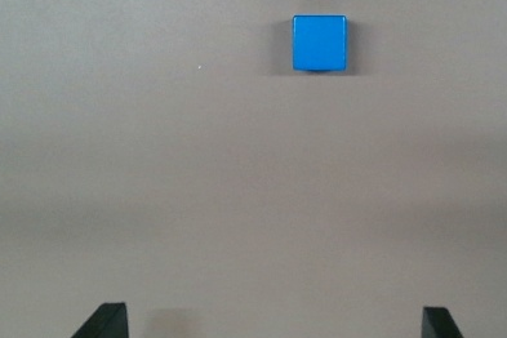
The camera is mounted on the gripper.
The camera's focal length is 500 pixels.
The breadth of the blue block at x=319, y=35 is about 4.9 centimetres.
